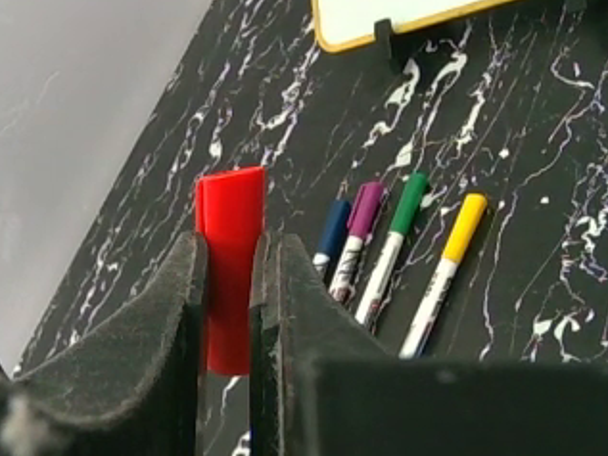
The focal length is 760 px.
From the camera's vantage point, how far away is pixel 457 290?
422 mm

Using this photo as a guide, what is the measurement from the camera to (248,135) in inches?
26.44

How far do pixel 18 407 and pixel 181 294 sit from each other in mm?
66

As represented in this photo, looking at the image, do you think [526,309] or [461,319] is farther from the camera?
[461,319]

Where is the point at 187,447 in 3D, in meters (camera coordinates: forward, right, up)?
(0.097, -0.015, -0.027)

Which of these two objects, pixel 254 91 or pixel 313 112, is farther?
pixel 254 91

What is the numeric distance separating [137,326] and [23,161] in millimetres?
752

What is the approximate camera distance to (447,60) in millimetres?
528

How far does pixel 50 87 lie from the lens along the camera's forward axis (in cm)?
80.3

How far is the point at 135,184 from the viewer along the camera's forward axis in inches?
30.87

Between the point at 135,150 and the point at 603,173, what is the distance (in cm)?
56.1

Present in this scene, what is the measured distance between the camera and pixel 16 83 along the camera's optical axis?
779 millimetres

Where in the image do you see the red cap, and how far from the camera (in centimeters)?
(229, 240), 14.1 centimeters

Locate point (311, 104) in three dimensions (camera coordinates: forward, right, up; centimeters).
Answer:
(62.5, 0.6, 10.4)

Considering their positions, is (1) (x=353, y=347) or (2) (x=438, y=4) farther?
(2) (x=438, y=4)

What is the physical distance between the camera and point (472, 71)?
0.502m

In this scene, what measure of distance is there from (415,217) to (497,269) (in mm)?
77

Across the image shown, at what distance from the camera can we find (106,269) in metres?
0.731
